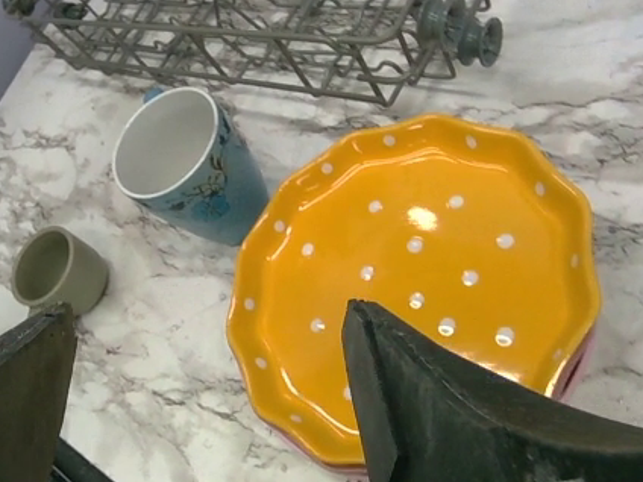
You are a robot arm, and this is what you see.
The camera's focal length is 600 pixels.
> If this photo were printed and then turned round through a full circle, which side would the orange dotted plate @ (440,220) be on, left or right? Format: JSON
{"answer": "right"}
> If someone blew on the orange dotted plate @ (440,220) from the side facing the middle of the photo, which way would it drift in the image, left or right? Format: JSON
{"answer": "right"}
